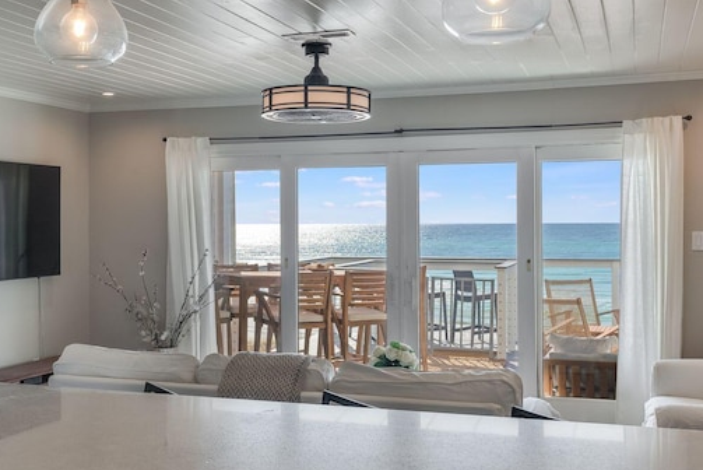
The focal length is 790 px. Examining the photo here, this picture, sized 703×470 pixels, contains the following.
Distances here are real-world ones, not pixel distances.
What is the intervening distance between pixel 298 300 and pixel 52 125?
2.32m

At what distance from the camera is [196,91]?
5793 mm

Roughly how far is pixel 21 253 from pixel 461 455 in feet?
15.5

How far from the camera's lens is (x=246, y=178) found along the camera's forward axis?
624cm

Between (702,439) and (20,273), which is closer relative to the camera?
(702,439)

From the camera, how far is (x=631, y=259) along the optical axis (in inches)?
205

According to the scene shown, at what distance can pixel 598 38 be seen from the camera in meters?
4.13

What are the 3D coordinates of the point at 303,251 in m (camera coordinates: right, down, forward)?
(-0.37, 0.12, 6.13)

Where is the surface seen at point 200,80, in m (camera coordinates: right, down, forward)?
(-1.01, -1.04, 5.29)

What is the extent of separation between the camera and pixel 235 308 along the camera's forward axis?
6.27 m

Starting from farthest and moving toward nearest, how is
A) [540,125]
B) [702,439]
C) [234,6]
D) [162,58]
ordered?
[540,125], [162,58], [234,6], [702,439]

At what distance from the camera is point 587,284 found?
18.0 ft

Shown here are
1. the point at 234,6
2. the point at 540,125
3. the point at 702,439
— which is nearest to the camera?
the point at 702,439

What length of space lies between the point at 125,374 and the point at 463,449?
2003 mm

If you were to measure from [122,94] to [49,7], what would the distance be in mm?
4131

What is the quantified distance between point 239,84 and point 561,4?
265cm

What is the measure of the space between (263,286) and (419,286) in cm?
126

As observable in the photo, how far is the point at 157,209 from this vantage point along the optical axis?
20.8 ft

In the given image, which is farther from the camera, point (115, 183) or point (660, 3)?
point (115, 183)

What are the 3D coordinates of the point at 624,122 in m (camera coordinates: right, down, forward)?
(1.78, -0.74, 5.25)

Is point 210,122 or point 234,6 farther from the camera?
point 210,122

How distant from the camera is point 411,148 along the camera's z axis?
5810 mm

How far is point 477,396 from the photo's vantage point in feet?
9.44
